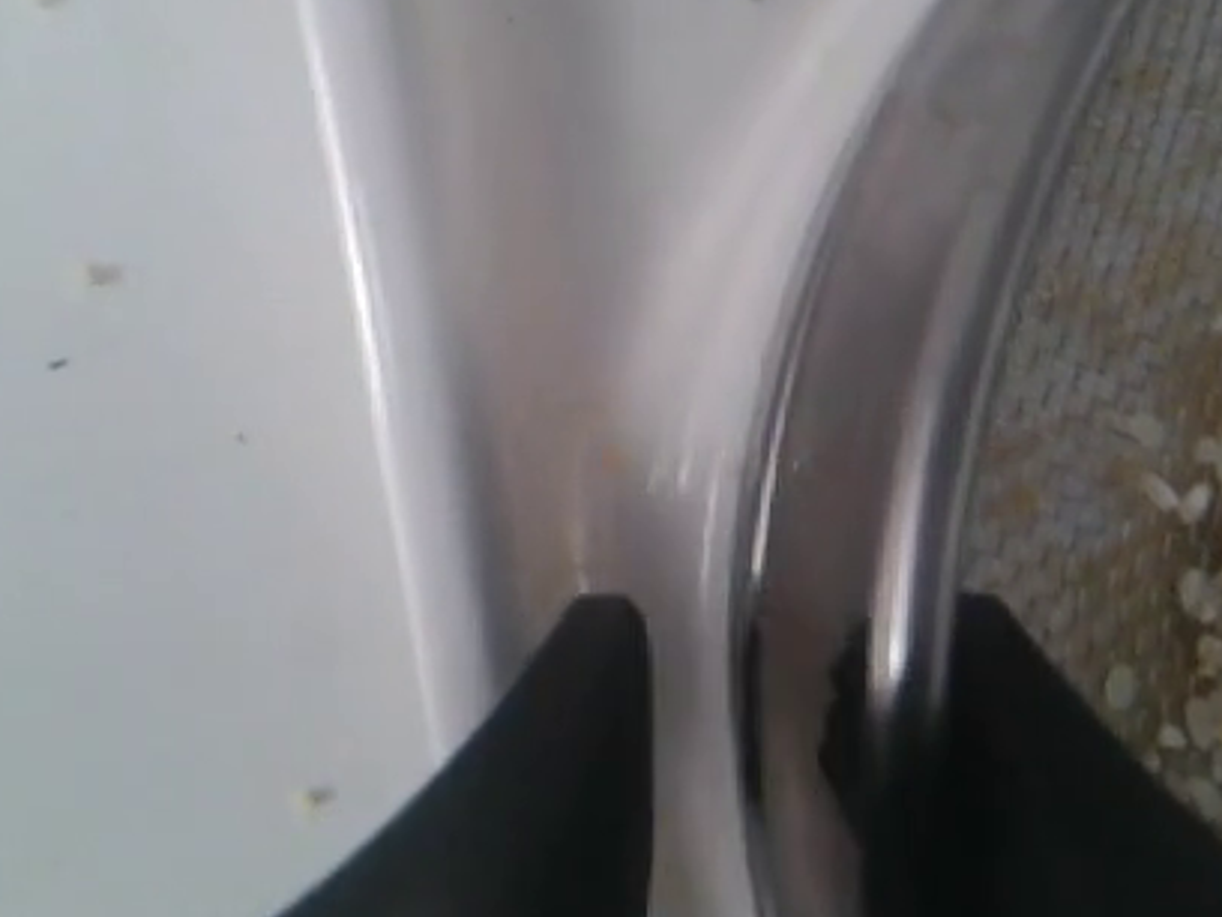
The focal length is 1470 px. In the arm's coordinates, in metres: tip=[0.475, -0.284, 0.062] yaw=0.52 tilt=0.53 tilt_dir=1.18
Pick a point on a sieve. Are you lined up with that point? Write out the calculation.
Sieve: pixel (1184, 70)
Going straight down, the gripper lands at: (786, 704)
Offset right in the image: about 0.047 m
Offset up in the image: about 0.055 m
Image right, in the arm's axes = (cos(yaw), sin(yaw)) = (cos(0.52), sin(0.52)) = (0.868, 0.497)
Image up, in the arm's axes = (-sin(yaw), cos(yaw)) = (-0.497, 0.868)
Move = offset right * image right + offset up * image up = 0.047 * (0.868, 0.497) + 0.055 * (-0.497, 0.868) = (0.013, 0.071) m
Target = tip + move = (0.475, -0.284) + (0.013, 0.071) = (0.488, -0.213) m
Length of the move = sqrt(0.013^2 + 0.071^2) = 0.072 m
Lined up (within 0.02 m)? 0.072 >= 0.02, so no
